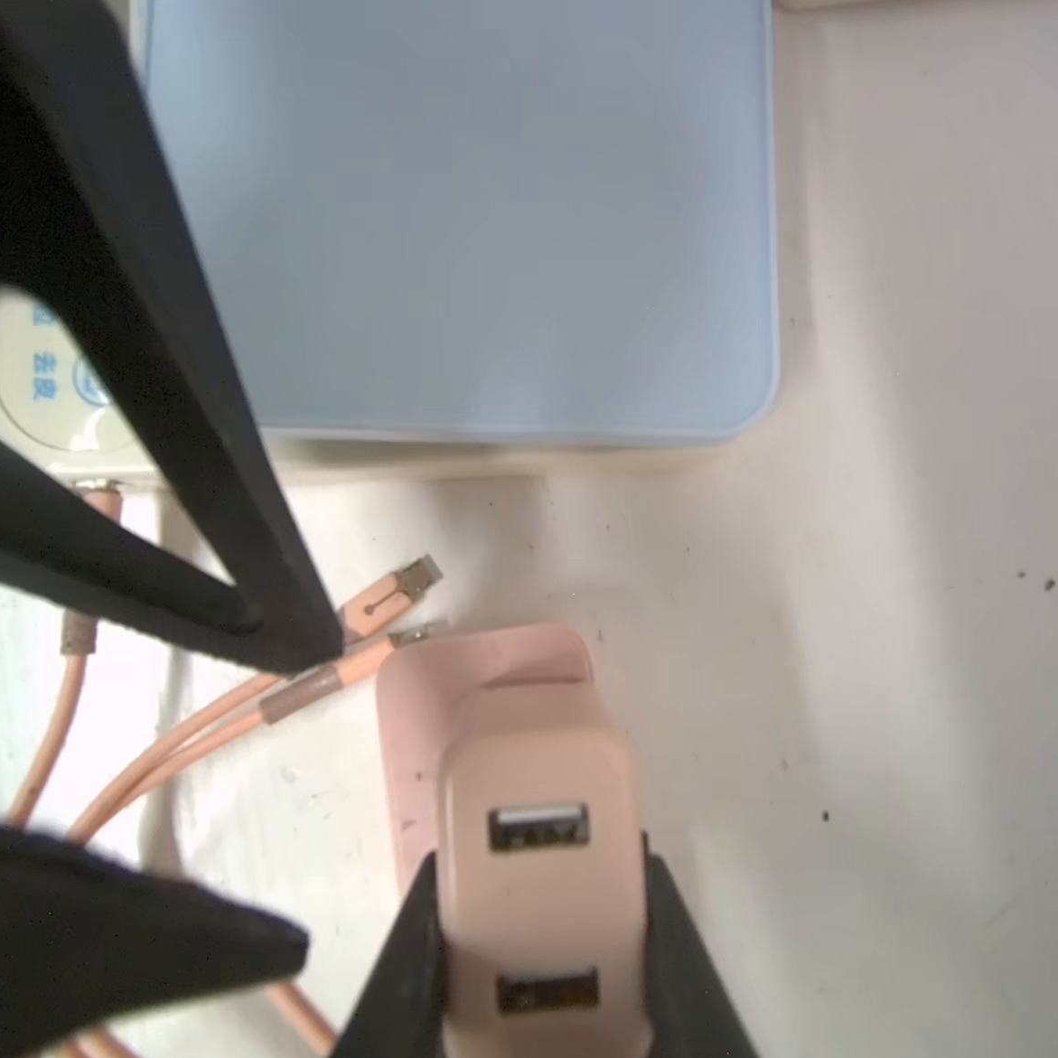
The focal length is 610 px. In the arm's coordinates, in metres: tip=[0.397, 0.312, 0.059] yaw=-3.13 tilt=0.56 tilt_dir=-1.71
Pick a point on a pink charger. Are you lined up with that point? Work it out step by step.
Pink charger: at (539, 751)
Spot straight below the gripper: (547, 885)
Error right in the image ≈ -0.004 m
Error up in the image ≈ 0.024 m
Image right, in the arm's axes = (cos(yaw), sin(yaw)) = (cos(-3.13), sin(-3.13)) = (-1.000, -0.012)
Image up, in the arm's axes = (-sin(yaw), cos(yaw)) = (0.012, -1.000)
Move = error right × image right + error up × image up = -0.004 × (-1.000, -0.012) + 0.024 × (0.012, -1.000) = (0.004, -0.024) m
New position = tip + move = (0.397, 0.312) + (0.004, -0.024) = (0.401, 0.288) m
Distance to move = √(0.004² + (-0.024)²) = 0.024 m
Lined up (within 0.02 m)? 0.024 ≥ 0.02, so no
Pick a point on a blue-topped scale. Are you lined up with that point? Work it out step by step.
Blue-topped scale: at (469, 215)
Spot straight below the gripper: (547, 885)
Error right in the image ≈ -0.015 m
Error up in the image ≈ 0.110 m
Image right, in the arm's axes = (cos(yaw), sin(yaw)) = (cos(-3.13), sin(-3.13)) = (-1.000, -0.012)
Image up, in the arm's axes = (-sin(yaw), cos(yaw)) = (0.012, -1.000)
Move = error right × image right + error up × image up = -0.015 × (-1.000, -0.012) + 0.110 × (0.012, -1.000) = (0.016, -0.110) m
New position = tip + move = (0.397, 0.312) + (0.016, -0.110) = (0.413, 0.202) m
Distance to move = √(0.016² + (-0.110)²) = 0.111 m
Lined up (within 0.02 m)? 0.111 ≥ 0.02, so no
